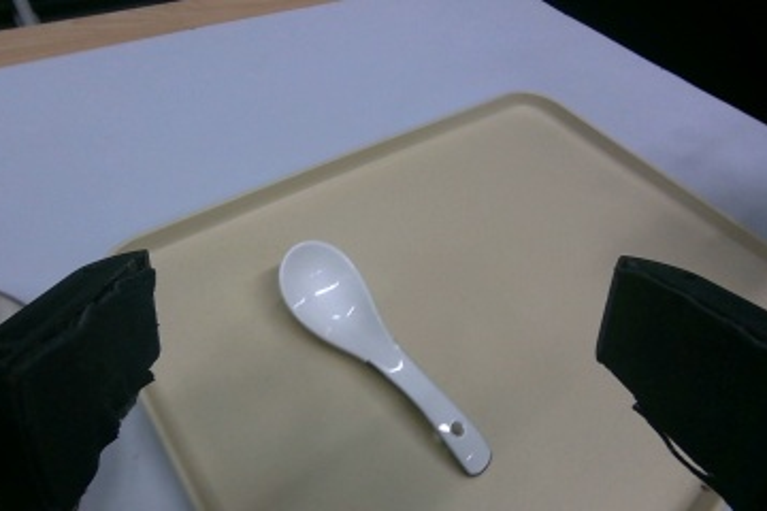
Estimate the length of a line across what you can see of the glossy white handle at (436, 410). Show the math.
True size ≈ 5.8 cm
Endpoints: (397, 364), (485, 466)
Size in pixels = √((485 − 397)² + (466 − 364)²) = 135 px
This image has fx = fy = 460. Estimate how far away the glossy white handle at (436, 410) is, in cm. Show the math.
Depth = focal length × true size / size in pixels = 460 × 5.8 / 135 = 19.8 cm
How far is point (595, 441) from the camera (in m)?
0.221
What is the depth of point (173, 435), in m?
0.197
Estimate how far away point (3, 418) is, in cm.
5.6
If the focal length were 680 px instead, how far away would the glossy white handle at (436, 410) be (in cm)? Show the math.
Depth = focal length × true size / size in pixels = 680 × 5.8 / 135 = 29.2 cm
